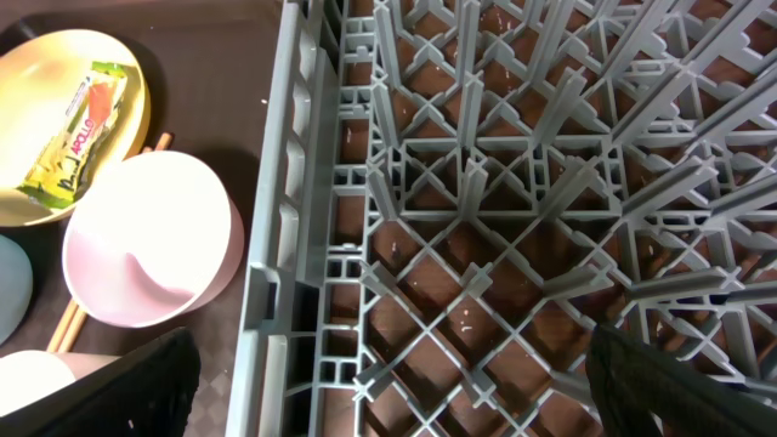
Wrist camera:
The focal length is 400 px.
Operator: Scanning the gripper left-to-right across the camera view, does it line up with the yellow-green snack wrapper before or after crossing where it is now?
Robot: before
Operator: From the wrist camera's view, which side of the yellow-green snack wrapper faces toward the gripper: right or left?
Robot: right
